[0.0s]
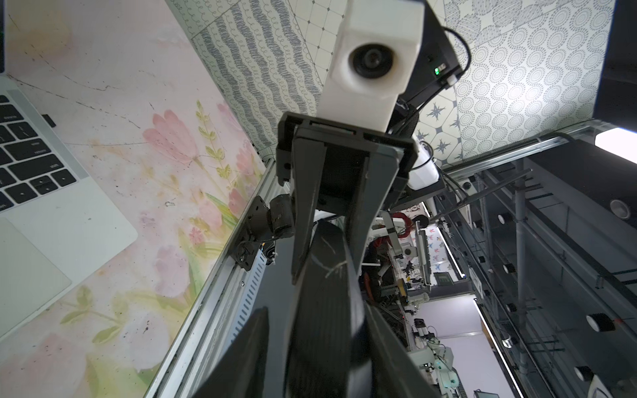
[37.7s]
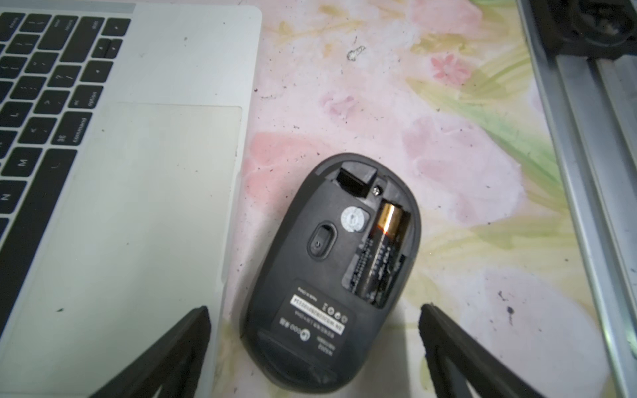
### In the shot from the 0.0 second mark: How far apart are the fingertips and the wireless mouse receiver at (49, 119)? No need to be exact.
0.39 m

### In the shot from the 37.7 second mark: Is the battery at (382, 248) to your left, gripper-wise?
no

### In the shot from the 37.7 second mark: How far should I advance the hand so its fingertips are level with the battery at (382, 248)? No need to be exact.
0.01 m

